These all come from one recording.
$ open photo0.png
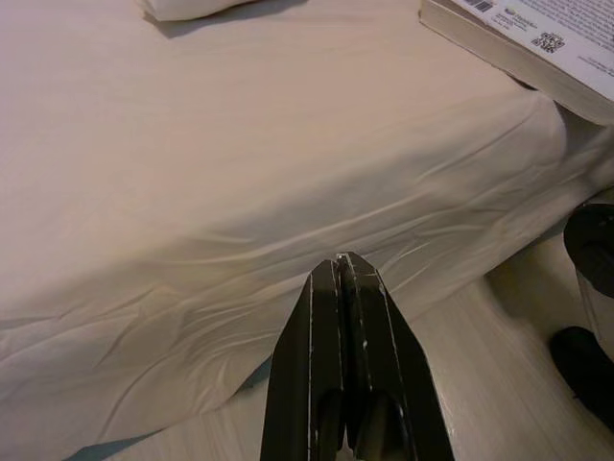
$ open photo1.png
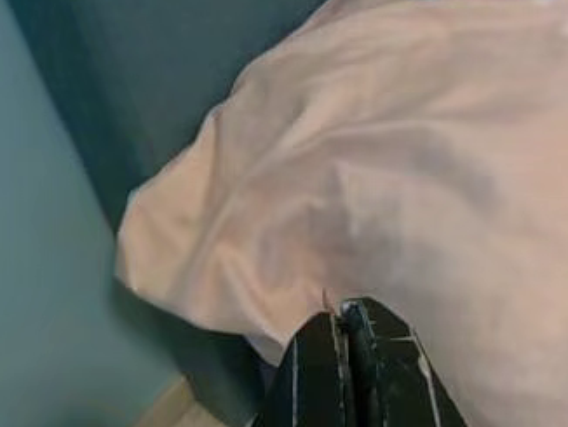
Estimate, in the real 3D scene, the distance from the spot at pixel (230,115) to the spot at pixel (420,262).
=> 17.0 centimeters.
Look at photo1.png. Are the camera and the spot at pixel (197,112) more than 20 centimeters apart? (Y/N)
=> Y.
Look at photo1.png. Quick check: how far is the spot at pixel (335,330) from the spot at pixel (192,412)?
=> 84.5 centimeters.
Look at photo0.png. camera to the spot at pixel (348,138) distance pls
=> 23.0 centimeters.
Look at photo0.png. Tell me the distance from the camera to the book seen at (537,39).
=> 24.4 centimeters.
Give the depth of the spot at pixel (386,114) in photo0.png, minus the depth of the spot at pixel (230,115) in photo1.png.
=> -25.2 centimeters.
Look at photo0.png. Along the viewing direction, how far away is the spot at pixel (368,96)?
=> 24.1 centimeters.
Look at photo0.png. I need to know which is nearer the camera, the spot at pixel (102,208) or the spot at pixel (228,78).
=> The spot at pixel (102,208).
